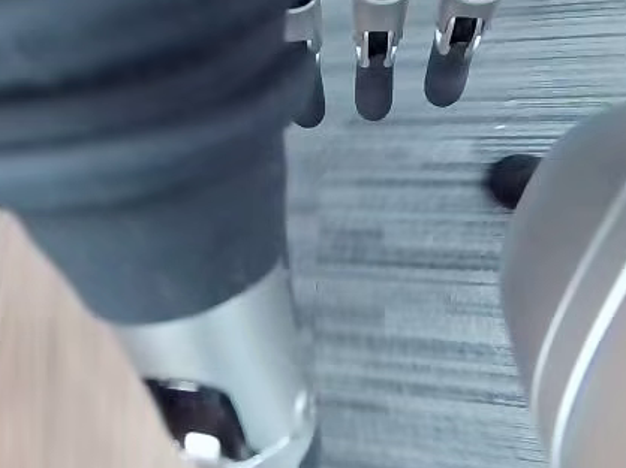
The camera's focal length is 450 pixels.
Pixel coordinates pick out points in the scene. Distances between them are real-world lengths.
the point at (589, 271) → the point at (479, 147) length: 0.435 m.
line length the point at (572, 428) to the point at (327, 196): 0.504 m.
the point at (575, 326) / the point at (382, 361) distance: 0.472 m.
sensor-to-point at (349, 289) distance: 0.600 m.
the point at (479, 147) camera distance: 0.547 m.
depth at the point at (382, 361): 0.584 m.
